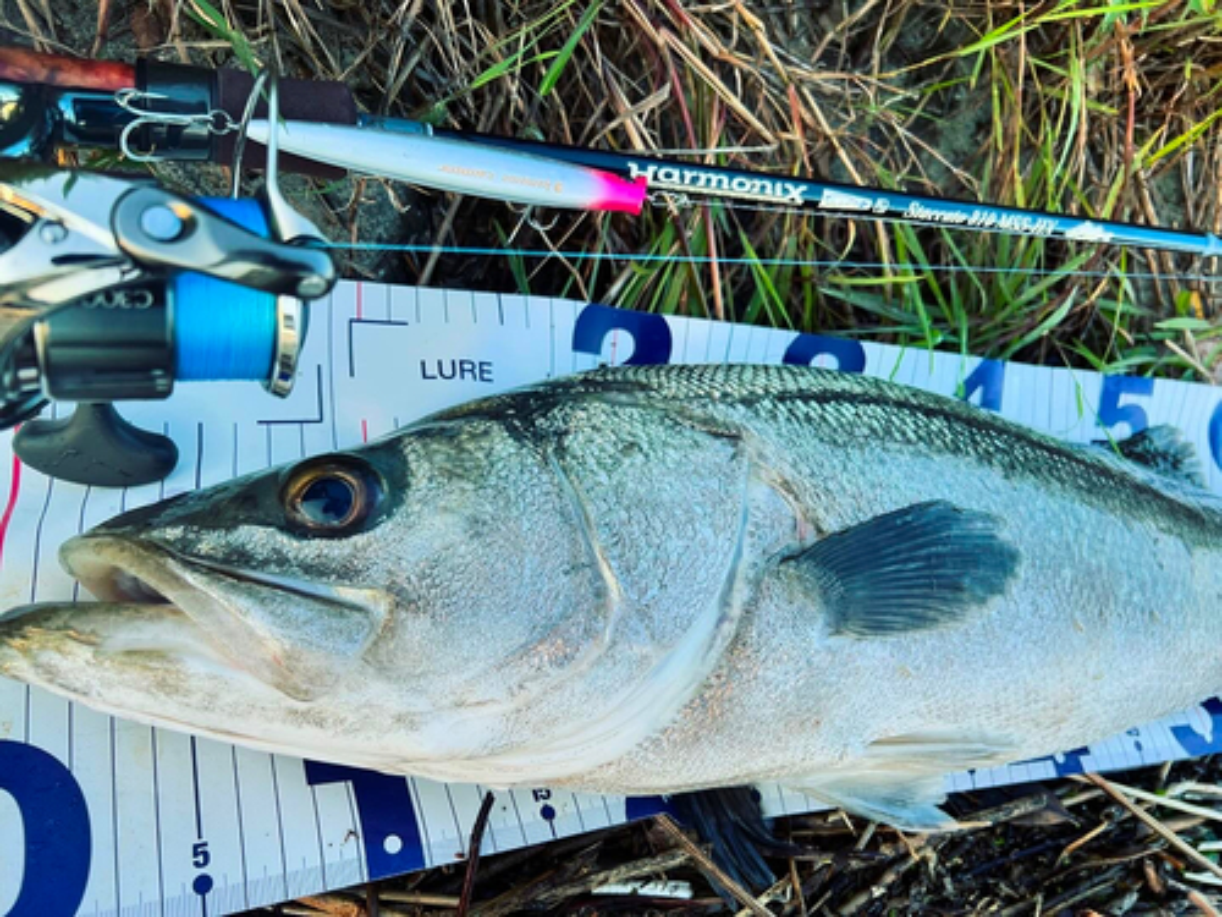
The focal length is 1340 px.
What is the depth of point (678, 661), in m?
0.36
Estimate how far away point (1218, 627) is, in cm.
44.8
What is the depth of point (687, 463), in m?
0.37
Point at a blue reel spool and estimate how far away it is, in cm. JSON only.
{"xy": [223, 316], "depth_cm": 33.6}
